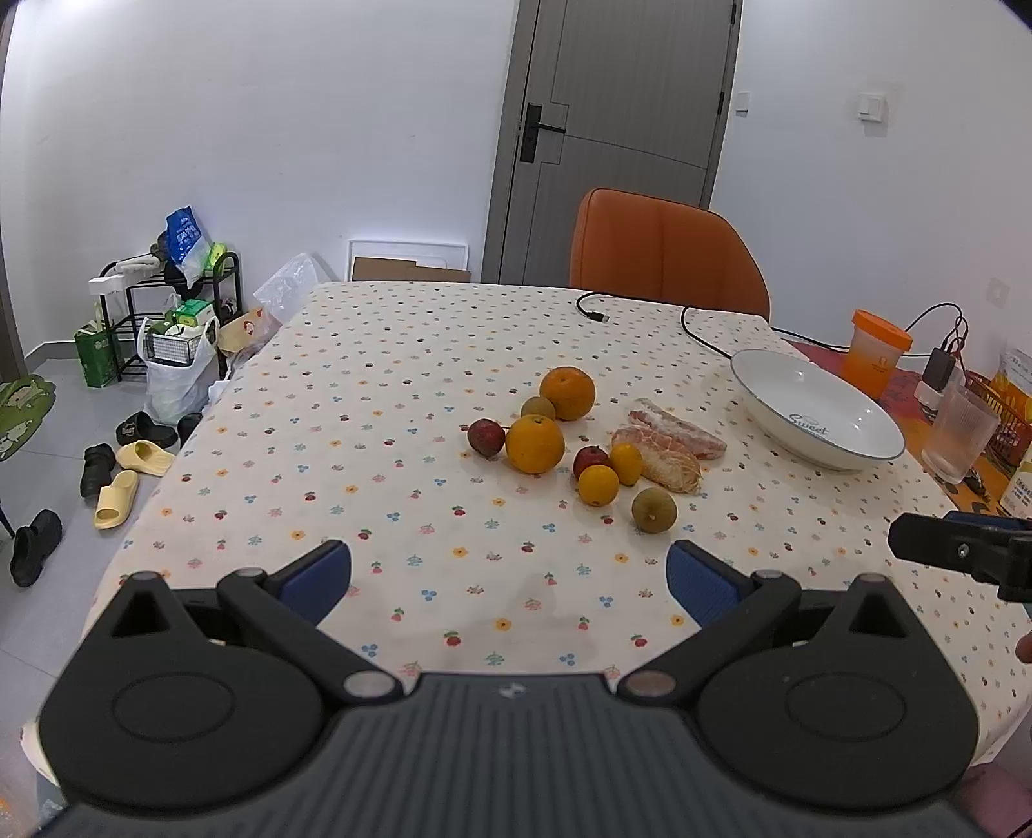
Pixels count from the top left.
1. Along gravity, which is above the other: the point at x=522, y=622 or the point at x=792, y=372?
The point at x=792, y=372.
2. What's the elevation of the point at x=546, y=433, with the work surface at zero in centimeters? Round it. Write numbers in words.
Three centimetres.
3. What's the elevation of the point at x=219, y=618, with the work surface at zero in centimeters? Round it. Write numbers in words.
Eleven centimetres.
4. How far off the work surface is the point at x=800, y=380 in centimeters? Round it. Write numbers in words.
Two centimetres.
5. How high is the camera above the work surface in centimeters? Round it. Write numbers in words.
Nineteen centimetres.
